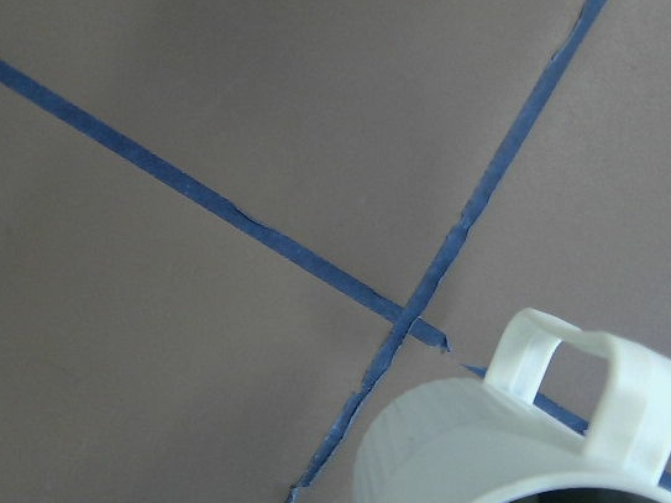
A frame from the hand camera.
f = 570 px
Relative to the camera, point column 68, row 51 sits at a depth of 288 mm.
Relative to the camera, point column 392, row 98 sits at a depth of 305 mm.
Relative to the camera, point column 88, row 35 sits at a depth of 289 mm.
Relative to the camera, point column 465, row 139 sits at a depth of 309 mm.
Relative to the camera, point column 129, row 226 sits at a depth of 291 mm.
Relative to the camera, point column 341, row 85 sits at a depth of 302 mm.
